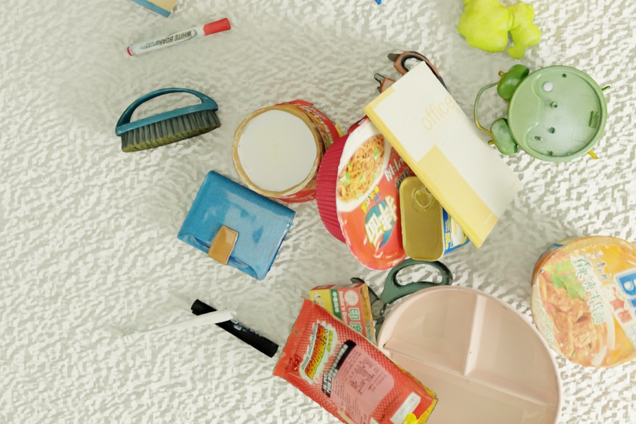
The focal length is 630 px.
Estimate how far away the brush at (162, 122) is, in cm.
83.8
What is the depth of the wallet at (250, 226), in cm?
84.5
